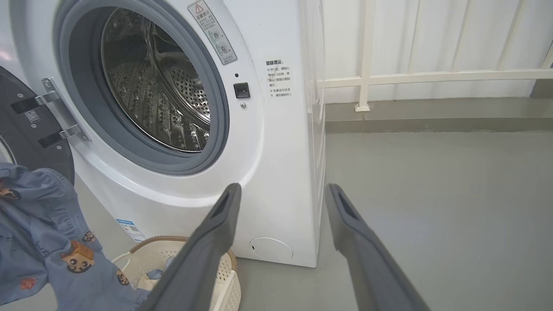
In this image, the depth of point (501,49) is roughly 0.81 meters.
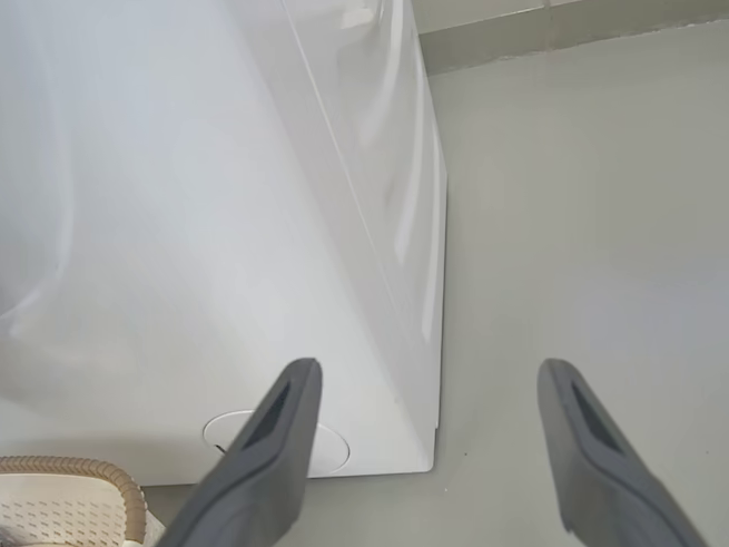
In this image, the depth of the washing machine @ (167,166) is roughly 0.22 meters.
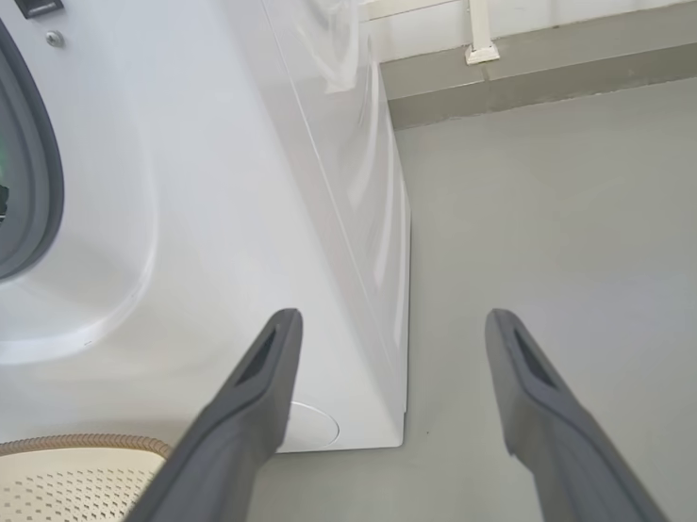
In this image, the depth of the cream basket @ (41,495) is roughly 0.48 meters.
